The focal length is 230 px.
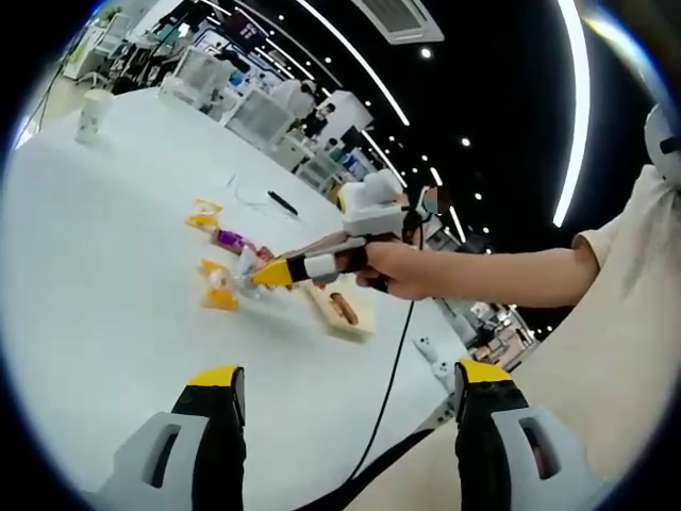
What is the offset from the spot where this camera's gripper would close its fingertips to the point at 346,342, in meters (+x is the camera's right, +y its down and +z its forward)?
(0.004, 0.110, 0.301)

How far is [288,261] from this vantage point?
24.4cm

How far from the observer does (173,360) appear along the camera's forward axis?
15.6cm

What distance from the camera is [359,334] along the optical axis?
488 mm

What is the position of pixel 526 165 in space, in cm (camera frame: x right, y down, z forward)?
(270.0, -142.9, 234.1)

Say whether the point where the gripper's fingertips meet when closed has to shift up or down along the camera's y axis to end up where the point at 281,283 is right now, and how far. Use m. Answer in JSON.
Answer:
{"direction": "up", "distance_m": 0.025}

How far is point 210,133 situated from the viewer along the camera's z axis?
610mm

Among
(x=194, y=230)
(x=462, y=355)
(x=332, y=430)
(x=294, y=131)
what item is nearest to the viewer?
(x=332, y=430)

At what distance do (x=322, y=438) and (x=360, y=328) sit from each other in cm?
25.5

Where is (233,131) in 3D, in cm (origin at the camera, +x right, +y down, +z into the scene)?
(-86.8, -100.1, 137.8)

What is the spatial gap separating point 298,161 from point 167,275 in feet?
9.451

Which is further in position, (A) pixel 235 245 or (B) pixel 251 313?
(A) pixel 235 245

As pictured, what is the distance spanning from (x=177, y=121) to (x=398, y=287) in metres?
0.780

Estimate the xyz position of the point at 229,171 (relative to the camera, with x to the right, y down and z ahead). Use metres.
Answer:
(-0.328, -0.251, 0.539)

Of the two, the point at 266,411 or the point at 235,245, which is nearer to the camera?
the point at 266,411

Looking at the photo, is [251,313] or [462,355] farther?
[462,355]

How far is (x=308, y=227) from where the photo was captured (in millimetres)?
727

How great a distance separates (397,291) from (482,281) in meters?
0.112

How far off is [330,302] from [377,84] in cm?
429.7

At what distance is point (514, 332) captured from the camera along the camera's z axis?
4.496 metres

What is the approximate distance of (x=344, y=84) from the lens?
178.18 inches

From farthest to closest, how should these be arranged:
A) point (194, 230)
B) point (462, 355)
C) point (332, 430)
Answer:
point (462, 355) > point (194, 230) > point (332, 430)

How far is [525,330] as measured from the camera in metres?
4.394

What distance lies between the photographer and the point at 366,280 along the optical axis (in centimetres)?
30.6

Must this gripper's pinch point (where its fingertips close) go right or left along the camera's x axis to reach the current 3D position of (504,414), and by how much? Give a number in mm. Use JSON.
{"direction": "right", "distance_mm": 59}

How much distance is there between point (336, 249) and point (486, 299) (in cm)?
20.4

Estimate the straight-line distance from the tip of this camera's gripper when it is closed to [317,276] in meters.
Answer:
0.127
